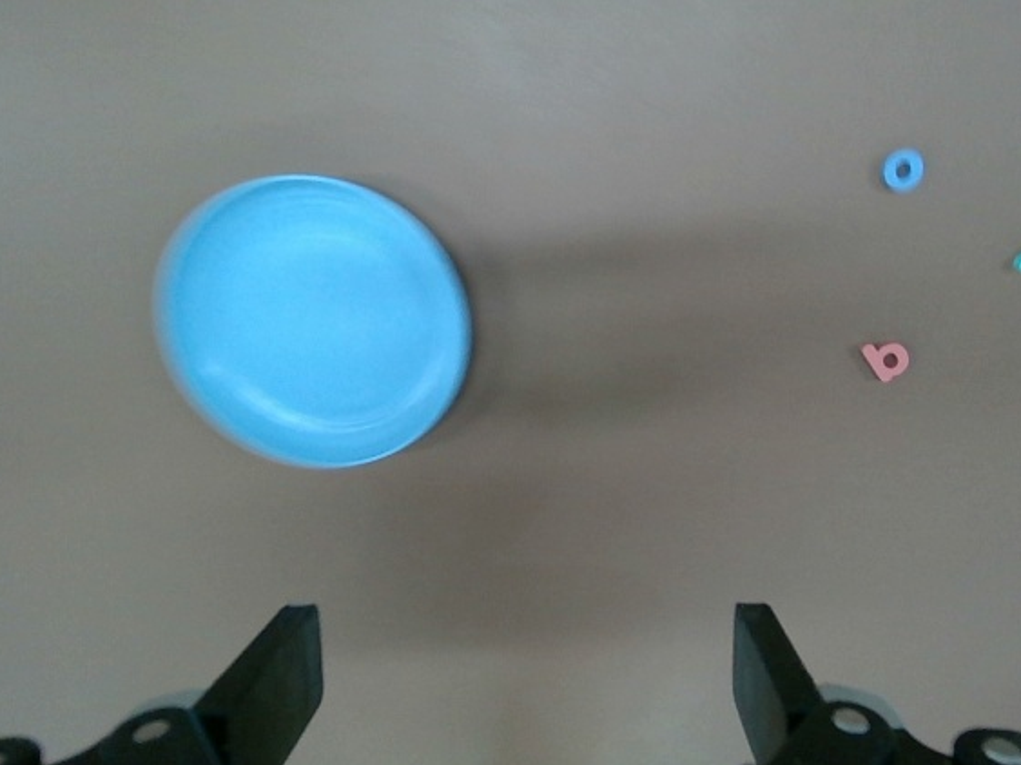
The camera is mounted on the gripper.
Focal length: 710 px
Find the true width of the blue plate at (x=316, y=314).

Approx. 20.5 centimetres.

